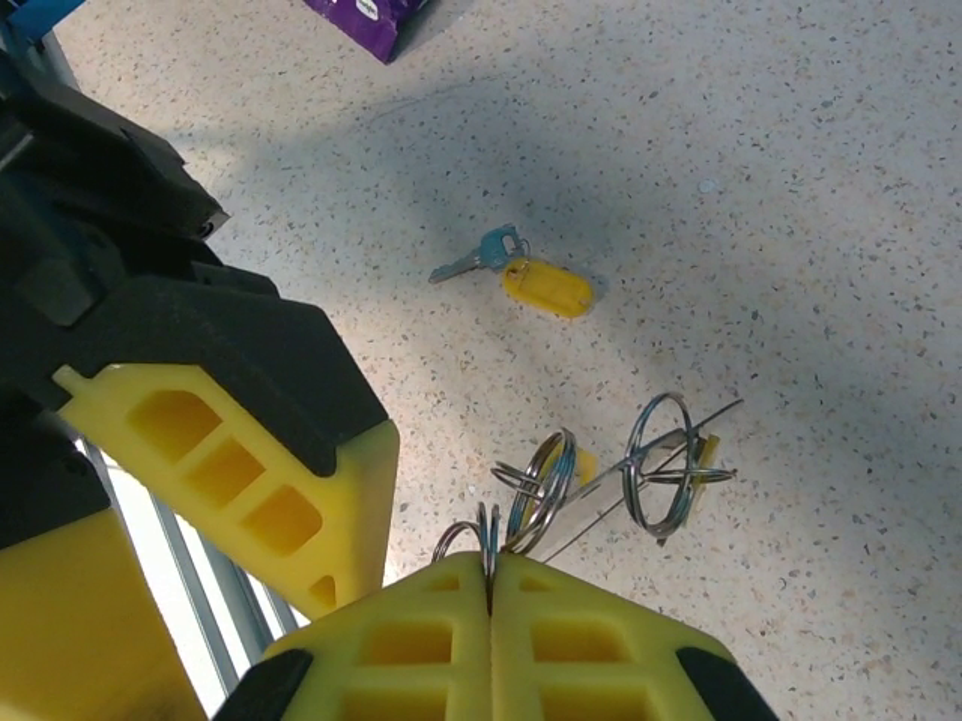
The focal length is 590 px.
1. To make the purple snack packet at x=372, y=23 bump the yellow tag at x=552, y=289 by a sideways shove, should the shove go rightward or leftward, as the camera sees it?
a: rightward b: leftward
a
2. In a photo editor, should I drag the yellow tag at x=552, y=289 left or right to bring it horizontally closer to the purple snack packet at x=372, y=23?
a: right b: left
b
